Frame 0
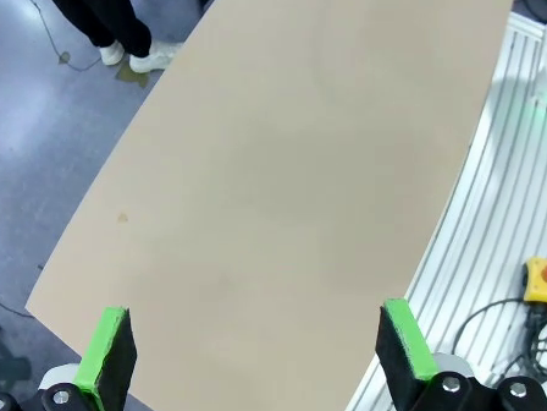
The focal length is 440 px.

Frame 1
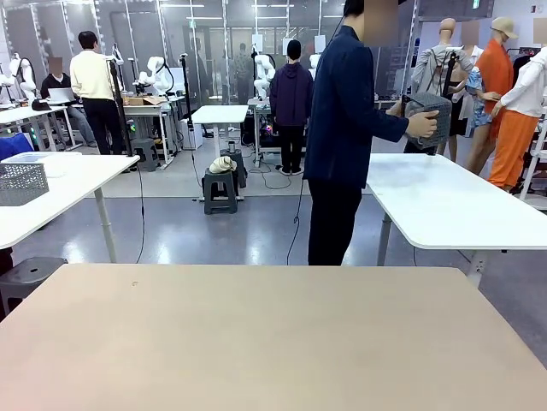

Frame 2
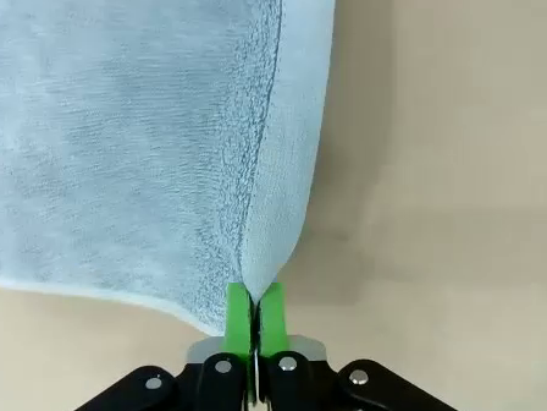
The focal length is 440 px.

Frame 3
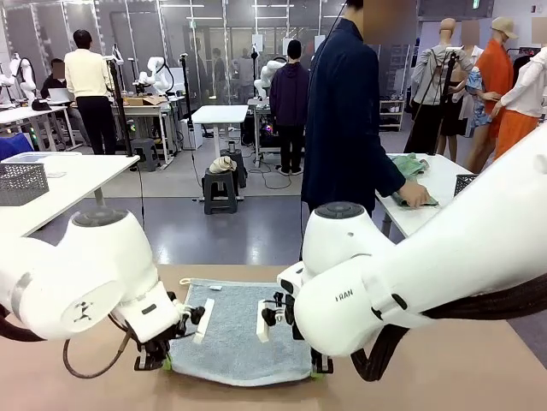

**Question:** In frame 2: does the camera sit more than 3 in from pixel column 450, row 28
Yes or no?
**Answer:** yes

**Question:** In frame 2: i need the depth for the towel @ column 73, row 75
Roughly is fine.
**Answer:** 7 in

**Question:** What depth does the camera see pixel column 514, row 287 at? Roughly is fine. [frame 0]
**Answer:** 30 in

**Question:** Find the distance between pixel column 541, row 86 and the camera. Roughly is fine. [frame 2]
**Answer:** 6 in

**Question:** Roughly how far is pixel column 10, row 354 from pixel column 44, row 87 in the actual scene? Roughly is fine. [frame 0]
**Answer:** 53 in

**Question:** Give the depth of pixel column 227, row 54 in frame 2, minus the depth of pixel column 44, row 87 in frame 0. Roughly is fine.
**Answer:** -75 in

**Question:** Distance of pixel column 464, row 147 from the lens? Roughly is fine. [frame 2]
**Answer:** 6 in

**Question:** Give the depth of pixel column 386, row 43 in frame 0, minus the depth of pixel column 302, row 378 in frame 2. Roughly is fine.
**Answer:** 28 in

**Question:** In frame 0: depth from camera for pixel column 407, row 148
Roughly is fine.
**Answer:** 29 in

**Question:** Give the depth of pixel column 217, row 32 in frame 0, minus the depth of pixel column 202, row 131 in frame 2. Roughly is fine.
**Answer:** 28 in

